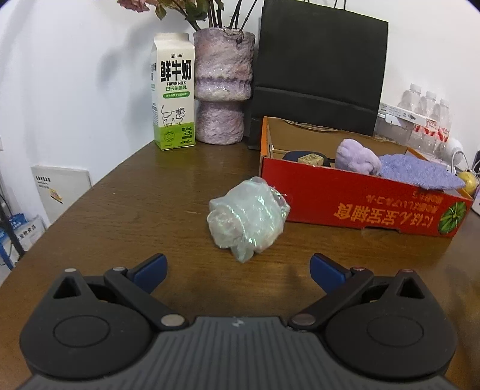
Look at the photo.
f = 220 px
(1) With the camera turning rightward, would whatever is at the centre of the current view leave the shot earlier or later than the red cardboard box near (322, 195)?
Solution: Earlier
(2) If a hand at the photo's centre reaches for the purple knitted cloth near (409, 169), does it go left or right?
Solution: Right
